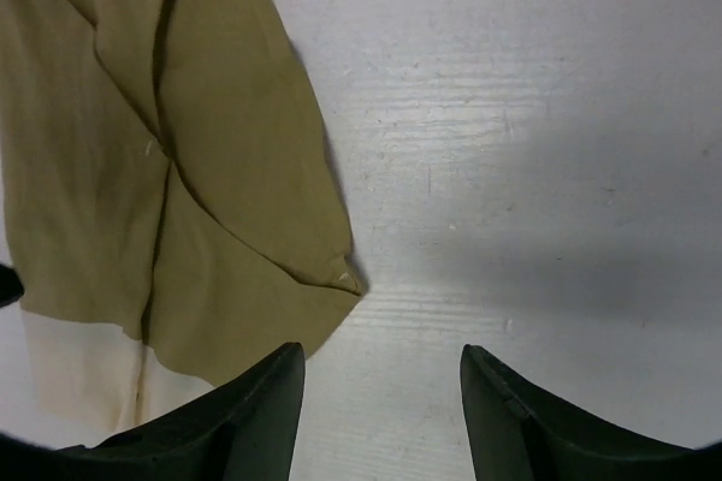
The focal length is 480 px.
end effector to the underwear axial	10.7 cm.
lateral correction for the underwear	Left.
